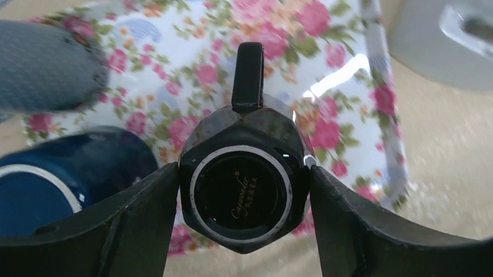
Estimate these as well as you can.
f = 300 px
### Reading the photo as a north-up map, which of the dark blue cup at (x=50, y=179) or the mug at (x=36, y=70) would you reach first when walking in from its northern edge?
the mug

### If the left half of the photo were blacked out, could you still see the mug?
no

